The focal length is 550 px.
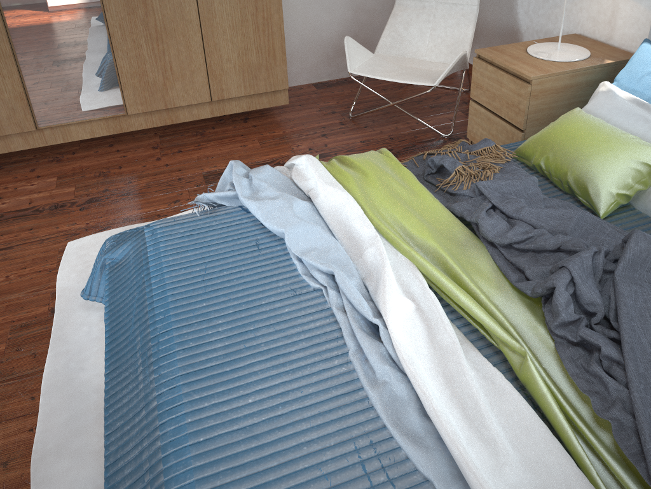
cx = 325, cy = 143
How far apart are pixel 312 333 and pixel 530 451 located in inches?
22.1

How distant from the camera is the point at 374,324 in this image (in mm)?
1425

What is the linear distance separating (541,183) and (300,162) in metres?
0.88

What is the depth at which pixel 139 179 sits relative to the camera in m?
2.76

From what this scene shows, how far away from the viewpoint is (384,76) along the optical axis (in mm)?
2994

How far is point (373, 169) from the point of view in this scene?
76.8 inches

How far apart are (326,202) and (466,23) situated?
1.82 m

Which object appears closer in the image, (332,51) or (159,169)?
(159,169)

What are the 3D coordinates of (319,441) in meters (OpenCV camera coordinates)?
(-0.01, 0.62, 1.15)

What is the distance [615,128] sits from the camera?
1.93 m

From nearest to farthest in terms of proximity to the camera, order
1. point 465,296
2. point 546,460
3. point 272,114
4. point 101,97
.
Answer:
1. point 546,460
2. point 465,296
3. point 101,97
4. point 272,114

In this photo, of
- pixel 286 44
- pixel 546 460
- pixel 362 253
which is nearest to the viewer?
pixel 546 460

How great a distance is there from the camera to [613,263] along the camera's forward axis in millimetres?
1357

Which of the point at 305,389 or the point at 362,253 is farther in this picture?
the point at 362,253

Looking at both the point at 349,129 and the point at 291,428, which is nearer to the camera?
the point at 291,428

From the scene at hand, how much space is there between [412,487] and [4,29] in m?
2.51

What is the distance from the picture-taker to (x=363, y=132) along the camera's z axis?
3.12 metres

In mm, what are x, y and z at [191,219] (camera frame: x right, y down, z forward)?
(-459, 258, 1894)

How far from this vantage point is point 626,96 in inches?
84.3

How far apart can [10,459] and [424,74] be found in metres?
2.43

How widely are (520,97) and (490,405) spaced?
5.16ft

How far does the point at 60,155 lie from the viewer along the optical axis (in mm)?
3023

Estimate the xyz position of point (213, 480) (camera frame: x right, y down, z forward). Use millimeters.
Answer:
(-218, 658, 1086)
